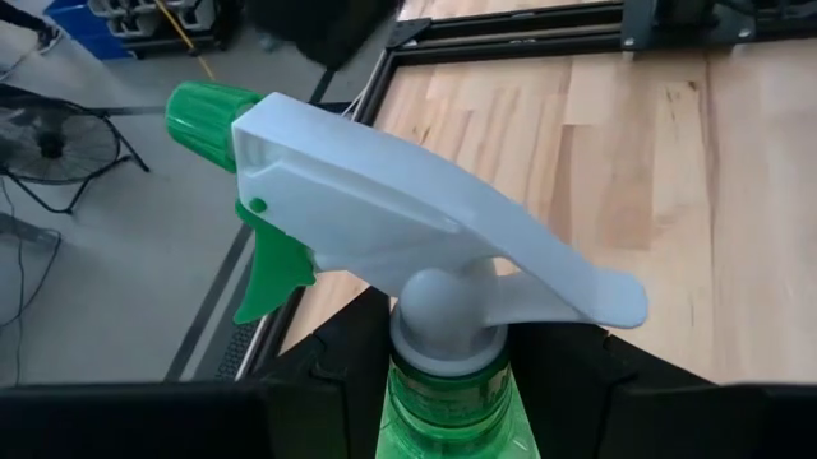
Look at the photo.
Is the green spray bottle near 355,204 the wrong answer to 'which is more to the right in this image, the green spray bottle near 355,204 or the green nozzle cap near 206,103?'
No
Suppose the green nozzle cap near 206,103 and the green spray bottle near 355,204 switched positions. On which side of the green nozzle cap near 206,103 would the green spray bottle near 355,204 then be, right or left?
Left
